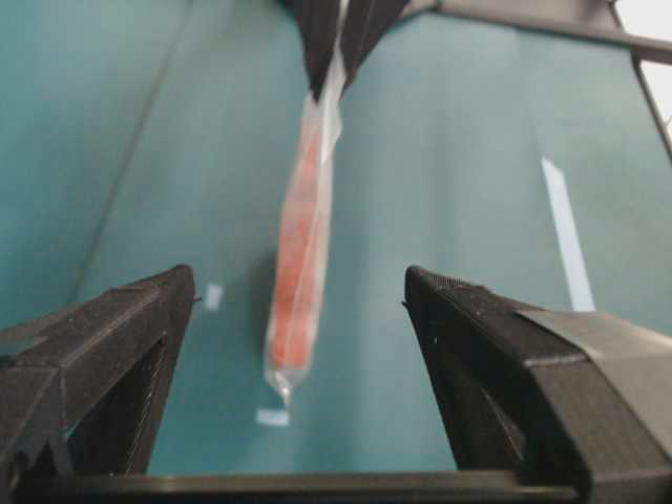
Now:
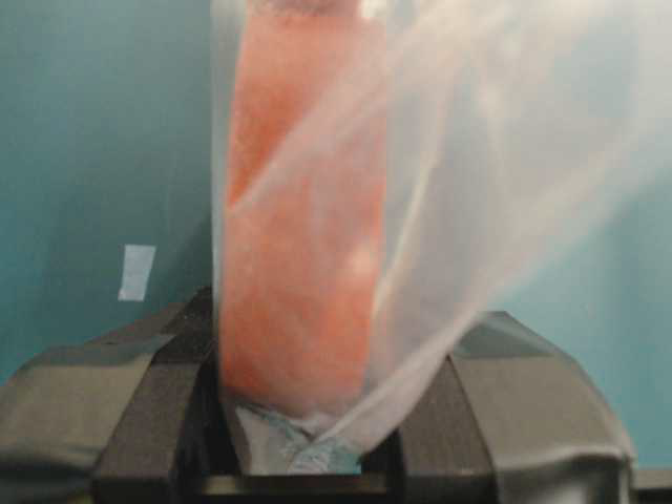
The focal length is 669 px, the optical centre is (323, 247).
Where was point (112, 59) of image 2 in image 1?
[206, 203]
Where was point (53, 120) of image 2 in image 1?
[178, 228]
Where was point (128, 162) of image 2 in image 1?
[213, 249]
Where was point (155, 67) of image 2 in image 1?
[226, 209]
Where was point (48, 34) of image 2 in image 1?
[175, 189]
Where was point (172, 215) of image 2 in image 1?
[232, 273]
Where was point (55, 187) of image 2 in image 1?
[180, 256]
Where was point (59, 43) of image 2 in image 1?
[180, 194]
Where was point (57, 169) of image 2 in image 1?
[180, 249]
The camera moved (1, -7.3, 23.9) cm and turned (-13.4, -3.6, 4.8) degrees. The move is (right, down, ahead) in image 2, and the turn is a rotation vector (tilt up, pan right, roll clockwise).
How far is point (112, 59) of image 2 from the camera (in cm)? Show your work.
In image 1: (206, 203)
Lens distortion: small
Without the rotation = (206, 203) rotated by (13.4, 3.6, -4.8) degrees = (235, 50)
Disparity in x = 235 - 112 = 123 px
Pixels from centre = 235 - 323 = -88 px
Depth = (focal length × move right - pixels from centre × move ahead) / disparity = (669 × 1 - (-88) × 23.9) / 123 = (669 - (-2103.2)) / 123 = 2772.2 / 123 = 22.5 cm
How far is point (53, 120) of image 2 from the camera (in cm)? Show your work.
In image 1: (178, 228)
Lens distortion: small
Without the rotation = (178, 228) rotated by (13.4, 3.6, -4.8) degrees = (210, 80)
Disparity in x = 210 - 53 = 157 px
Pixels from centre = 210 - 323 = -113 px
Depth = (focal length × move right - pixels from centre × move ahead) / disparity = (669 × 1 - (-113) × 23.9) / 157 = (669 - (-2700.7)) / 157 = 3369.7 / 157 = 21.5 cm
